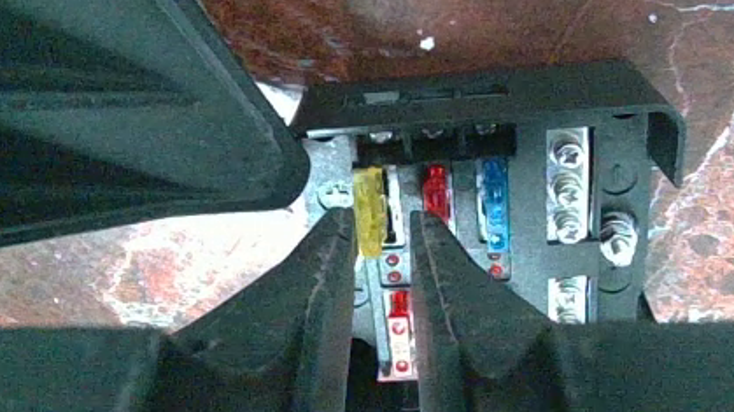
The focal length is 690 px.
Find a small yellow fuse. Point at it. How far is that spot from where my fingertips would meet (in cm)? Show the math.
Where the fingertips would meet: pixel (360, 222), depth ≈ 14.9 cm
Small yellow fuse: pixel (368, 177), depth ≈ 15.3 cm
Ahead = object depth - fingertip depth = 15.3 - 14.9 = 0.4 cm
Right of the fingertips ≈ 0.2 cm
Down from the fingertips ≈ -0.9 cm
Distance = sqrt(ahead^2 + right^2 + down^2) = sqrt(0.4^2 + 0.2^2 + (-0.9)^2) = 1.0 cm
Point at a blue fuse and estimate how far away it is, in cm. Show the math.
Position in the image: (493, 169)
Edge pixels: (492, 158), (496, 251)
Size in pixels = sqrt((496 - 492)^2 + (251 - 158)^2) = 93 px
Real size ≈ 2.1 cm
Depth = focal length * real size / size in pixels = 690 * 2.1 / 93 = 15.6 cm
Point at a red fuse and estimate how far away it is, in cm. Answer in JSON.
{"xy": [435, 193], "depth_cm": 15.4}
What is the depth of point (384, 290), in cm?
17.0
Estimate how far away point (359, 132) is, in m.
0.146
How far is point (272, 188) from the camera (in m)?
0.146
